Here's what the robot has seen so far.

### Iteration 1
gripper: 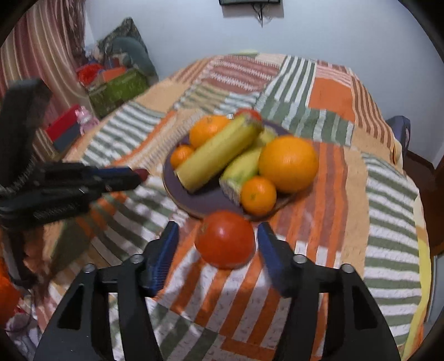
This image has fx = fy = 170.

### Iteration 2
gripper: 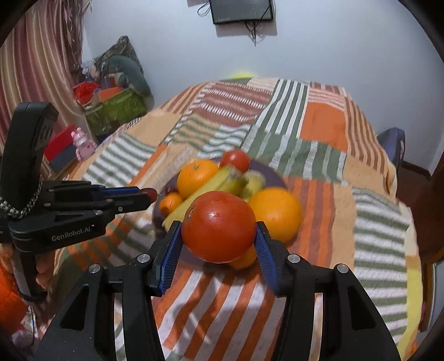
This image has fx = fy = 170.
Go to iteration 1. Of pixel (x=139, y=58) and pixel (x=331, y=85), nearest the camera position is pixel (x=331, y=85).
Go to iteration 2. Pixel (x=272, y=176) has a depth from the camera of 0.24 m.
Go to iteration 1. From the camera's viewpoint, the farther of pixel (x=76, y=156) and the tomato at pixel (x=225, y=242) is pixel (x=76, y=156).
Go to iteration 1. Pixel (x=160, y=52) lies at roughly 1.10 m from the camera.
